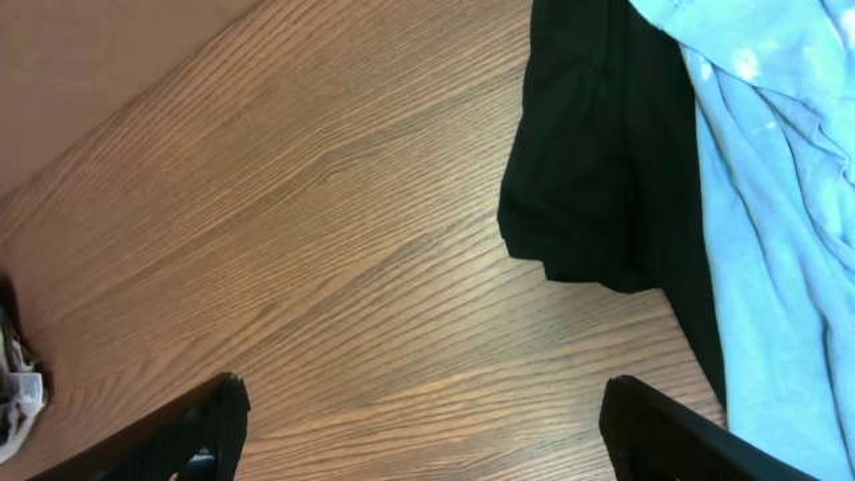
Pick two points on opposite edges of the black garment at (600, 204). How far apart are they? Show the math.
Real size ~ 13.3 cm
Opposite edges: (498, 215), (698, 194)
Size in pixels = sqrt((698 - 498)**2 + (215 - 194)**2) = 201 px
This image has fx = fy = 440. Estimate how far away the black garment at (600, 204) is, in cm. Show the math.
Distance from the camera = focal length * real size / size in pixels = 440 * 13.3 / 201 = 29.1 cm
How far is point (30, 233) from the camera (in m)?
0.52
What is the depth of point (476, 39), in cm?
33.5
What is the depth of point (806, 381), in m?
0.28
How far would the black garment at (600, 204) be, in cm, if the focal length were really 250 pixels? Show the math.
Distance from the camera = focal length * real size / size in pixels = 250 * 13.3 / 201 = 16.5 cm
